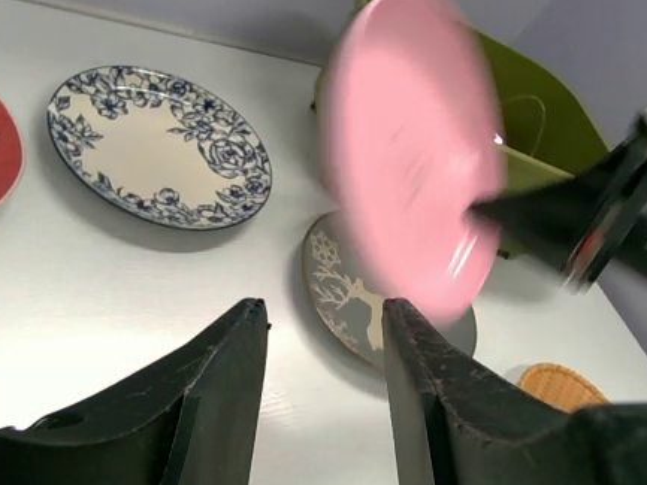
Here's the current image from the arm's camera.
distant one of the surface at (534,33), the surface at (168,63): the surface at (534,33)
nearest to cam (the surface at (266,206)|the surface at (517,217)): the surface at (517,217)
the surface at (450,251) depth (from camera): 38 centimetres
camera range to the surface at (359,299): 58 centimetres
